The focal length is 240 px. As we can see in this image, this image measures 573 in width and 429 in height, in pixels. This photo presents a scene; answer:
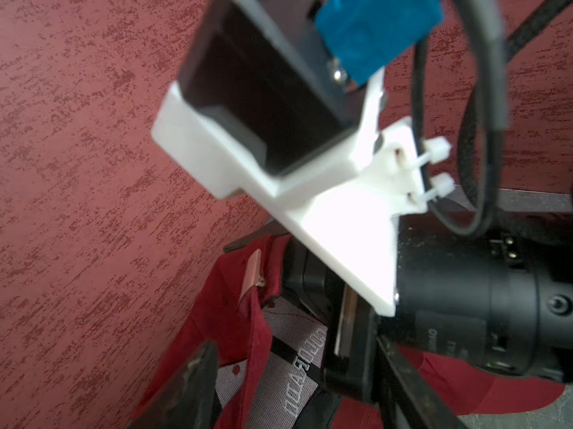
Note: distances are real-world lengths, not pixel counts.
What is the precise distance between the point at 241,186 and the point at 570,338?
10.3 centimetres

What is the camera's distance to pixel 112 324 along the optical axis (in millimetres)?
472

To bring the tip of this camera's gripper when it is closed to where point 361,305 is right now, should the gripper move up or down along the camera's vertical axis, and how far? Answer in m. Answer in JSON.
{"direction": "up", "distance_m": 0.019}

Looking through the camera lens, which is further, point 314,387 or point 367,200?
point 314,387

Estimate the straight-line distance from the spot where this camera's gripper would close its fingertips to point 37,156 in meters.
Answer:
0.465

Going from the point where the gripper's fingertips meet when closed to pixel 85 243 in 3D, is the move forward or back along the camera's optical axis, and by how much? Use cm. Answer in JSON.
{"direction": "forward", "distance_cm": 32.3}

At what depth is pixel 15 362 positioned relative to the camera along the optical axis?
38.1 cm

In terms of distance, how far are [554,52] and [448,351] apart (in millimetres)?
561

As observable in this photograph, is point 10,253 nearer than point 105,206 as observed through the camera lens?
Yes

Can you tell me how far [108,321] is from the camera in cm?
46.6

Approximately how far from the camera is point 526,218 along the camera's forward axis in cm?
8.0

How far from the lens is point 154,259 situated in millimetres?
511

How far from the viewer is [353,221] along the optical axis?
0.246 feet

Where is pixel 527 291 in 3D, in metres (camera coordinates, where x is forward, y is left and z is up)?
(0.073, -0.076, -0.023)

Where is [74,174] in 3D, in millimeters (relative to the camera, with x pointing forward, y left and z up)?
(393, 335, 59)

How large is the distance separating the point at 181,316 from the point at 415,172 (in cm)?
63.8

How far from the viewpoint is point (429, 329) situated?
0.280ft

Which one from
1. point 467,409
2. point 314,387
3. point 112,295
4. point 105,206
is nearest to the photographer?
point 314,387

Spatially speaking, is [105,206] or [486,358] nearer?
[486,358]

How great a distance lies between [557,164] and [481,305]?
0.649 m

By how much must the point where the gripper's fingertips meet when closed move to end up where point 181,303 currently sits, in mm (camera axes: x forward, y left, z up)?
(483, 250, -146)

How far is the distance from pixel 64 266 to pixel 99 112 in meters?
0.240

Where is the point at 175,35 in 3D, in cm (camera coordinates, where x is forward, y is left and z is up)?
(47.6, 21.5, 32.7)

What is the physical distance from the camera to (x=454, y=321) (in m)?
0.081

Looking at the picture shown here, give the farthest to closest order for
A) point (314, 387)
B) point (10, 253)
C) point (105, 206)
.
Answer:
1. point (105, 206)
2. point (10, 253)
3. point (314, 387)

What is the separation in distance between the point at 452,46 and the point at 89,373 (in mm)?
888

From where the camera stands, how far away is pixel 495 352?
0.079m
